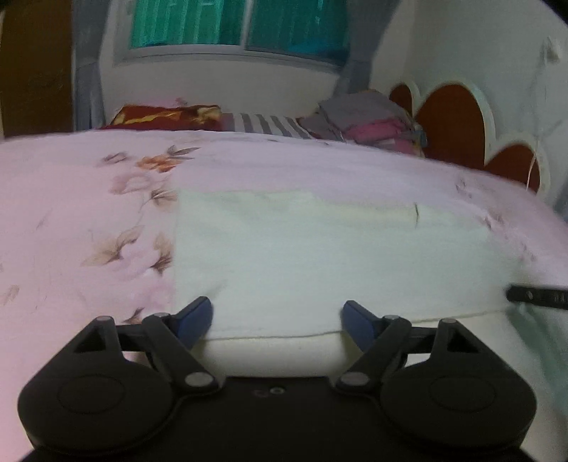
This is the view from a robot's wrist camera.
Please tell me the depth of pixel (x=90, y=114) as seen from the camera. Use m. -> Approximately 1.220 m
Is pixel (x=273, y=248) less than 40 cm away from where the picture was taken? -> Yes
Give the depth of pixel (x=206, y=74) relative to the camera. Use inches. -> Approximately 56.1 in
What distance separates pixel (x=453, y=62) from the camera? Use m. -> Approximately 1.083 m
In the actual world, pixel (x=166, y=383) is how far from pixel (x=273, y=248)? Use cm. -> Approximately 15.8 cm
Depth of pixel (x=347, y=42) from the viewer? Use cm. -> Approximately 147.1 cm
